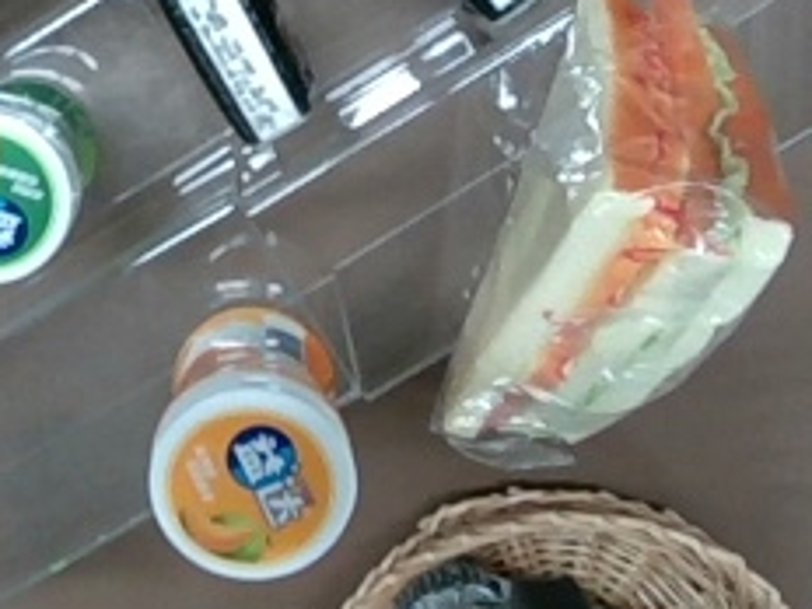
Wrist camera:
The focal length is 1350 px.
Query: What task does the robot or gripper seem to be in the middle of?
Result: Possibly sorting or picking up packaged food items
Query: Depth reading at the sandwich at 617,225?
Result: 325 mm
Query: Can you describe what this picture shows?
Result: A wrapped sandwich, an orange-labelled container with a white rim and part of a green one sit around clear plastic dividers on a brown surface, with a wicker basket at the bottom edge.
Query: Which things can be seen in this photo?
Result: Wrapped sandwich, orange and green containers, clear plastic dividers, wicker basket, black-and-white object
